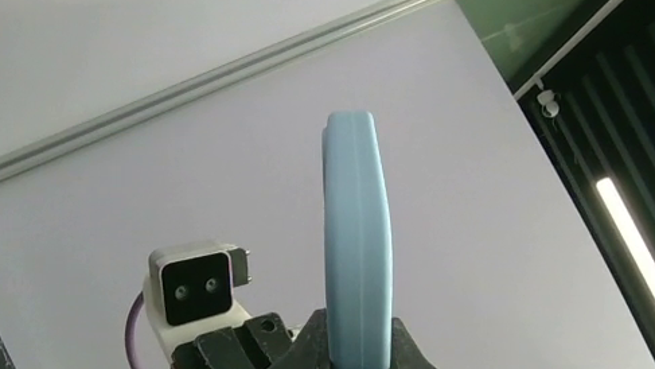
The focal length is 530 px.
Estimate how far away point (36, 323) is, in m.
0.811
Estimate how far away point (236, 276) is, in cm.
31.5
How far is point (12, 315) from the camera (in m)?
0.807
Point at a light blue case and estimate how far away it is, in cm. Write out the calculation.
Location: (358, 232)
Edge pixels: (330, 344), (390, 342)
Apparent size = sqrt((390 - 330)^2 + (344 - 342)^2) = 60 px
Real size ≈ 1.1 cm
Distance from the camera = focal length * real size / apparent size = 530 * 1.1 / 60 = 9.7 cm
